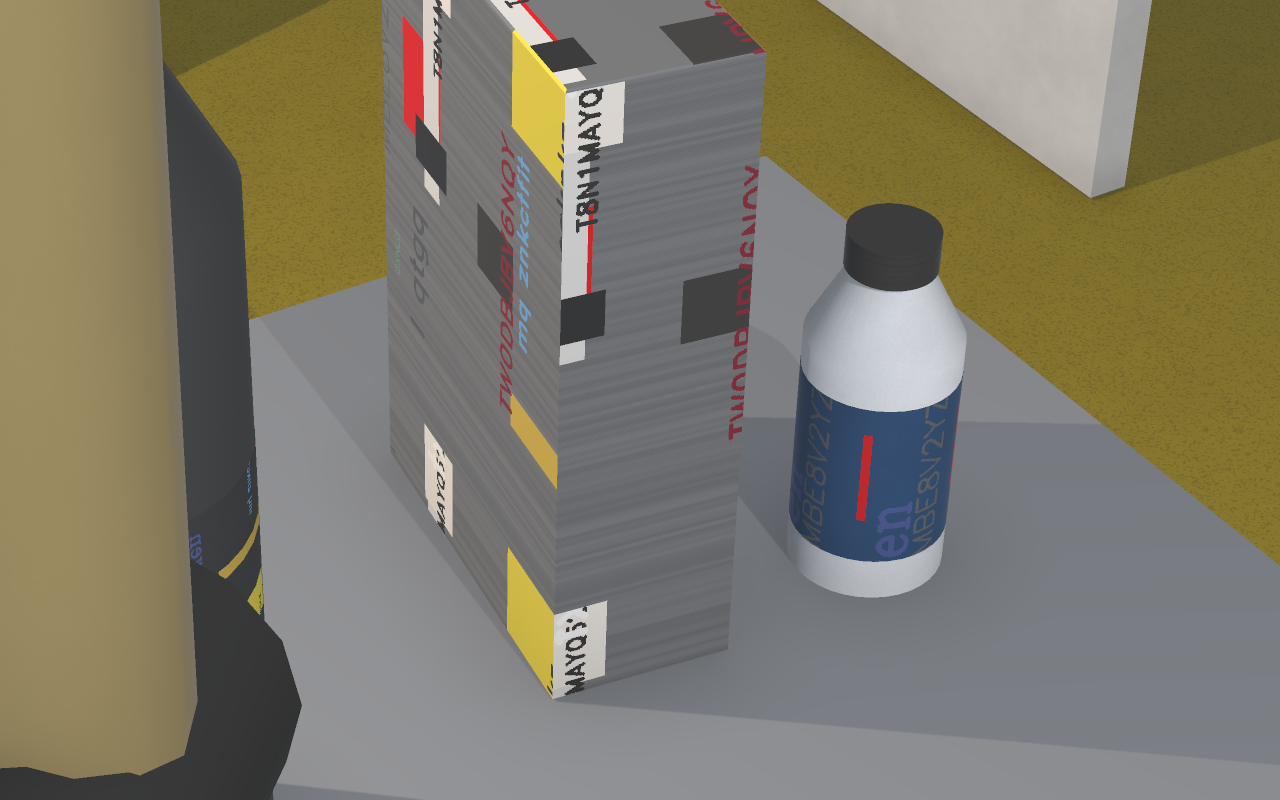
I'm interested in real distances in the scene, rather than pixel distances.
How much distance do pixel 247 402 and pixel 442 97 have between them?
0.169 meters

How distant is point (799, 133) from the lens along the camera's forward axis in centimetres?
242.8

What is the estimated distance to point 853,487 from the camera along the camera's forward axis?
3.198ft

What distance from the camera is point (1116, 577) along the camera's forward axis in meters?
1.012

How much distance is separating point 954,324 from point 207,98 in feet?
5.123

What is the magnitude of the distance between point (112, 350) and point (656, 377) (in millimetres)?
339

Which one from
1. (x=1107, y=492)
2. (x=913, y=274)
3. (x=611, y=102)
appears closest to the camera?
(x=611, y=102)

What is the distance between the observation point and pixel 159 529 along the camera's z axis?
61.1cm

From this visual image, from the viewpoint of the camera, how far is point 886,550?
989 mm

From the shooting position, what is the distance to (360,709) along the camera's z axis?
94.8cm

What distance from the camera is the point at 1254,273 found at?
2.286 metres

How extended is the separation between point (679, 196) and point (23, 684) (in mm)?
308

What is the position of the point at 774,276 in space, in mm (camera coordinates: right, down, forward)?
(50, -46, 1150)

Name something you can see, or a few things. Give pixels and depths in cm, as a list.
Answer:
- bottle (877, 411): 95.6 cm

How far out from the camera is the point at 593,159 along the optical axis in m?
0.843

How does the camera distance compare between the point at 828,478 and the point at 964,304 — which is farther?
the point at 964,304

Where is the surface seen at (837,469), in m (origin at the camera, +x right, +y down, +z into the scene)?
(0.063, 0.022, 0.974)

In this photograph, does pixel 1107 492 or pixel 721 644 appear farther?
pixel 1107 492
